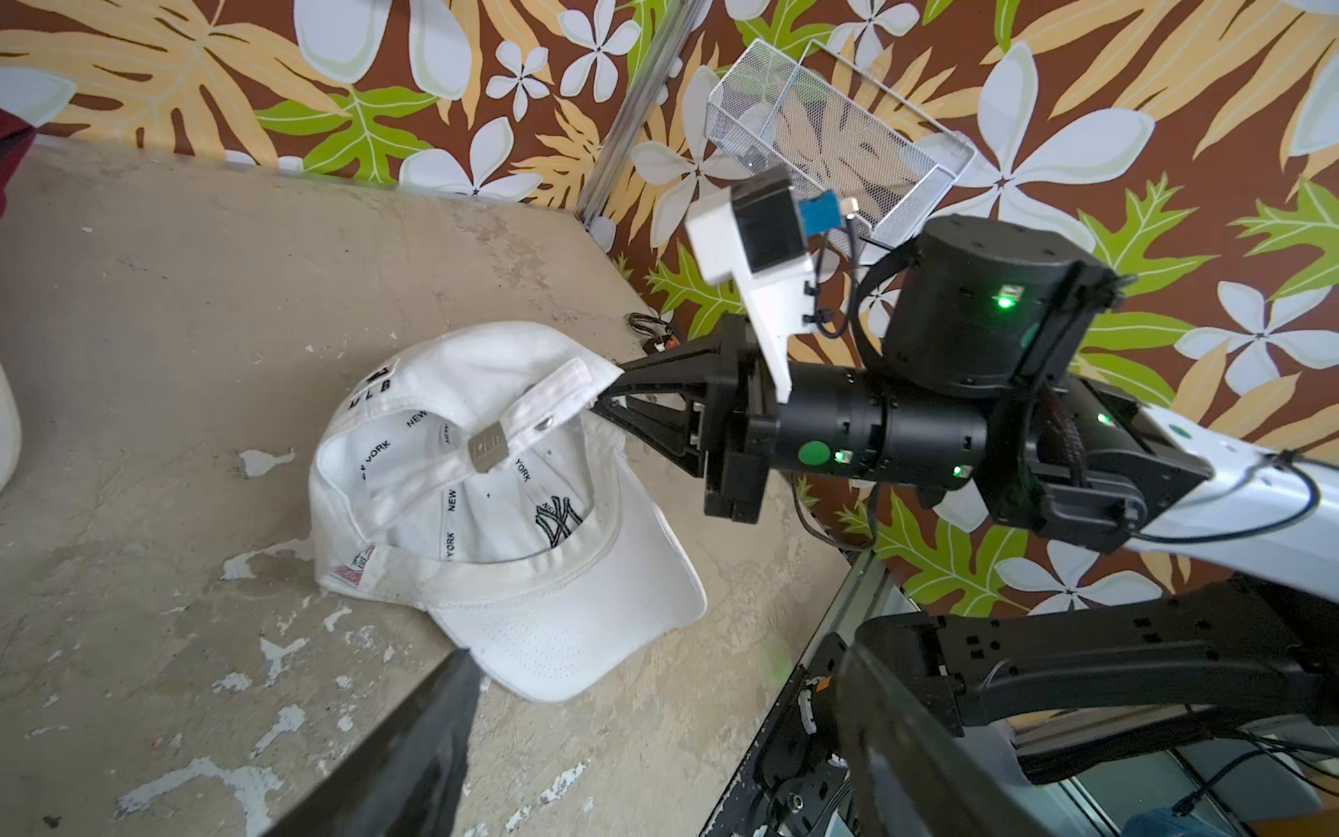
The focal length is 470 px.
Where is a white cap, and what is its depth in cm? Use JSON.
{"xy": [579, 616], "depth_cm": 33.8}
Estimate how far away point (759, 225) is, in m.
0.19
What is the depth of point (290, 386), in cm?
37.3
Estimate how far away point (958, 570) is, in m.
0.64
